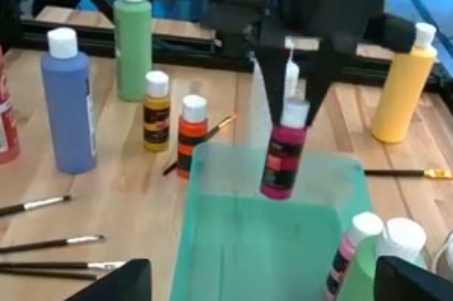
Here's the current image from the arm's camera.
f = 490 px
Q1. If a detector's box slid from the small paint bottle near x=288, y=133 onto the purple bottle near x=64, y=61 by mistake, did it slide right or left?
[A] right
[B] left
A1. [B]

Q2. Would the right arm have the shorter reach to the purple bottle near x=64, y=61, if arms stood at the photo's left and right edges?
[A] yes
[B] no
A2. [B]

